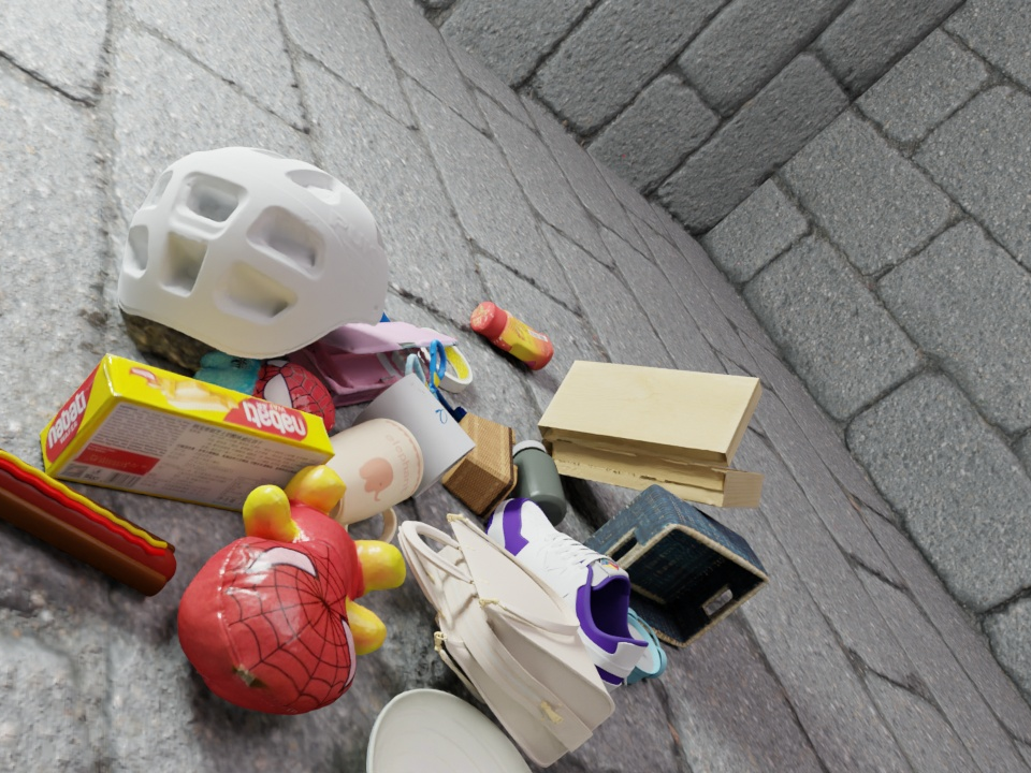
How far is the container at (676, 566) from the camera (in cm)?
114.6
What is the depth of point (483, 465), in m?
1.058
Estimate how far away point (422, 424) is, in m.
0.971
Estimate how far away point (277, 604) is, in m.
0.647
